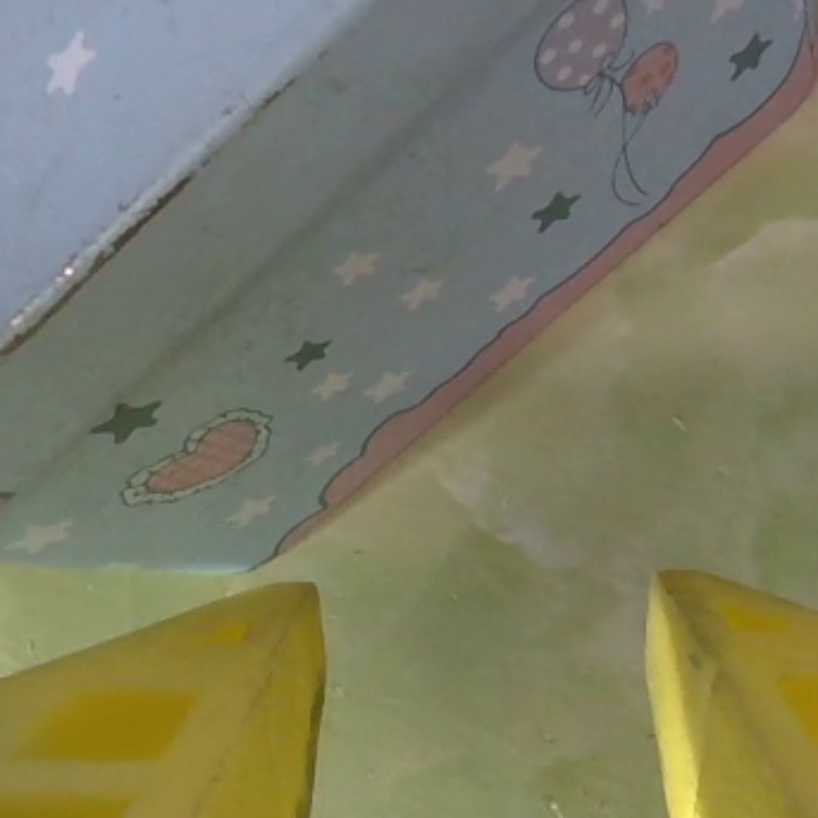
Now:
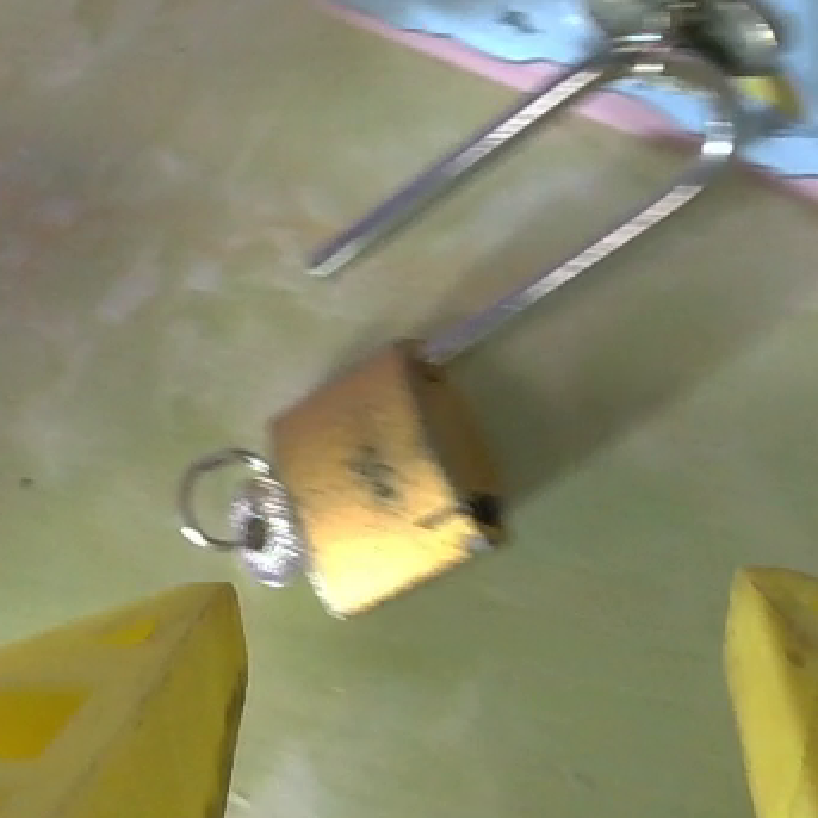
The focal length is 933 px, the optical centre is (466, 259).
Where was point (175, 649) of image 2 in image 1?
on the gripper
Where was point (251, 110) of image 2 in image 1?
out of view
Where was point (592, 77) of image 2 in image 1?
moved
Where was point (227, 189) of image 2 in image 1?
out of view
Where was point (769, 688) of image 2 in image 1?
on the gripper
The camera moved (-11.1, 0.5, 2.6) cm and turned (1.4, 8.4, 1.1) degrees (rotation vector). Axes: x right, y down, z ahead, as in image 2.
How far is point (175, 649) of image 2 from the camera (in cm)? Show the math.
Match in image 1: it moves with the camera, so can't triangulate
Depth by eye ≈ 7.6 cm
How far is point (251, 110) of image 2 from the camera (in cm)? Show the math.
Match in image 1: out of view, so can't triangulate
Depth by eye ≈ 16.8 cm
